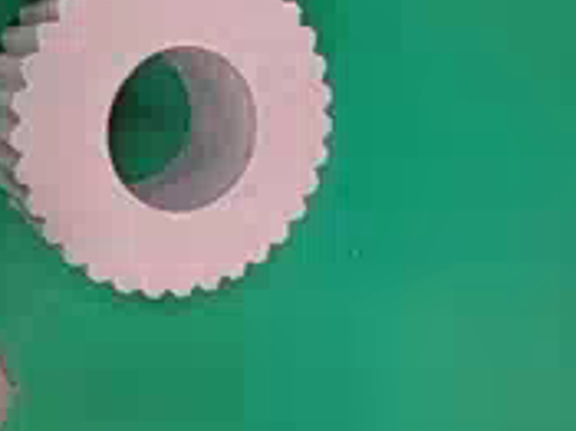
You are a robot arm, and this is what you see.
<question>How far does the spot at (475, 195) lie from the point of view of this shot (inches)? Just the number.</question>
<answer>13.8</answer>
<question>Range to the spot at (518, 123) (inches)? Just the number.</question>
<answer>14.0</answer>
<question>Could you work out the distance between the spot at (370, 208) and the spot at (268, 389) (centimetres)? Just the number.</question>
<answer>9.0</answer>
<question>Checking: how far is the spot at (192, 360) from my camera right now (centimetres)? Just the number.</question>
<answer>28.8</answer>
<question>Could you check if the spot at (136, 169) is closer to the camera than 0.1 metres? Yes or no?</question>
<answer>no</answer>
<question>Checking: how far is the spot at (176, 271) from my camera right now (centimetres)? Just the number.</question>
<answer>23.6</answer>
